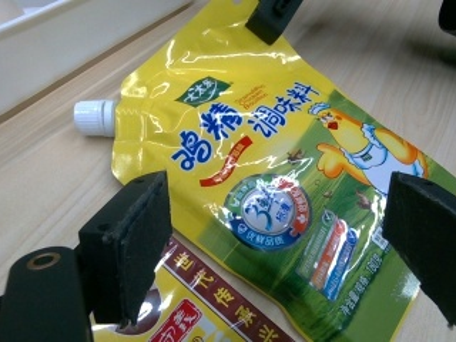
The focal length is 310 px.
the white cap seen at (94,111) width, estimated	20 mm
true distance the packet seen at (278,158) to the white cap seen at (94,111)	104 mm
